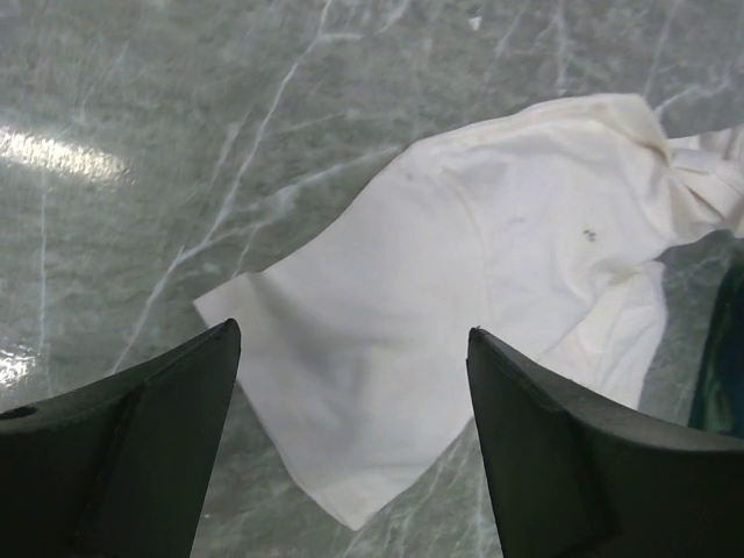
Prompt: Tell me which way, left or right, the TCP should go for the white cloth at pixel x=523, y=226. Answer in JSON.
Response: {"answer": "right"}

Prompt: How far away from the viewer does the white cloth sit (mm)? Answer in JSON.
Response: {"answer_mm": 301}

